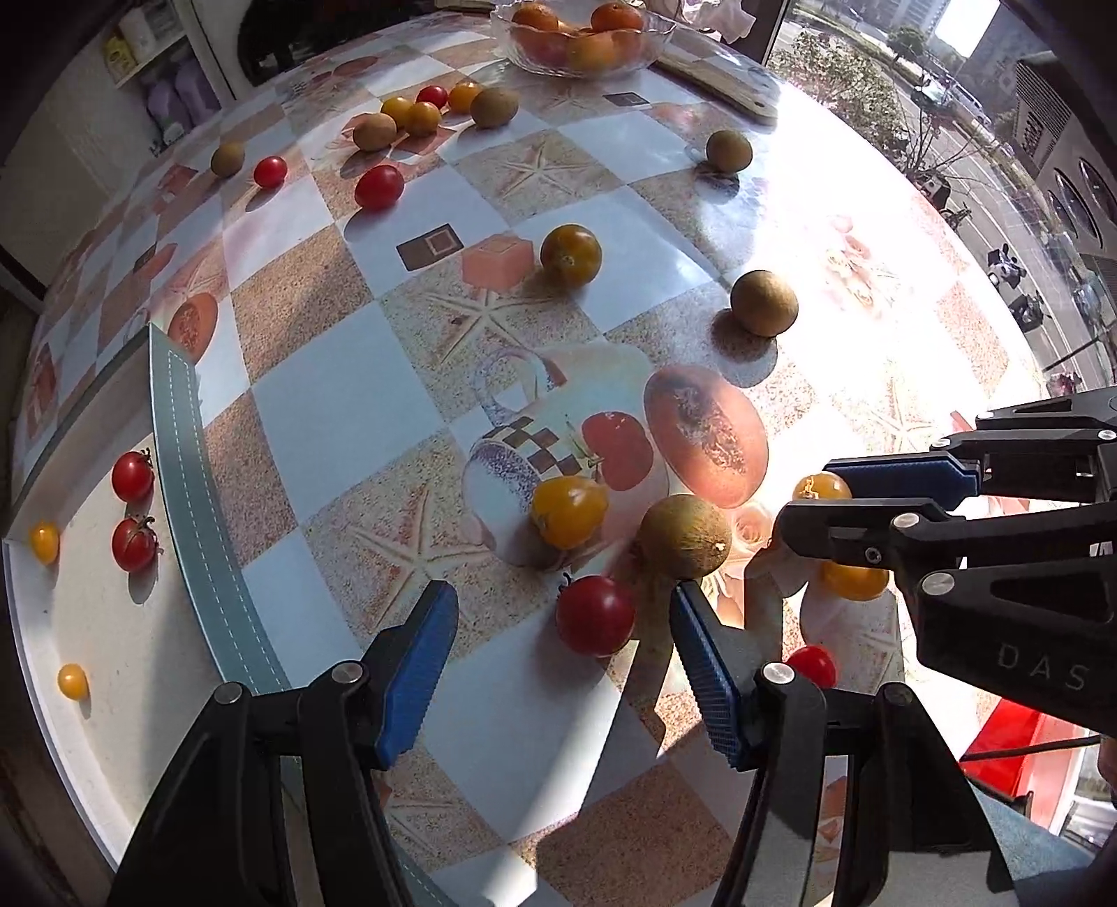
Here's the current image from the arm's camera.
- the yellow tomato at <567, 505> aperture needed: 2.1 centimetres
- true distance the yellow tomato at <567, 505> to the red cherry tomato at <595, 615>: 3.1 centimetres
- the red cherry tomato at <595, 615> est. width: 2.2 centimetres
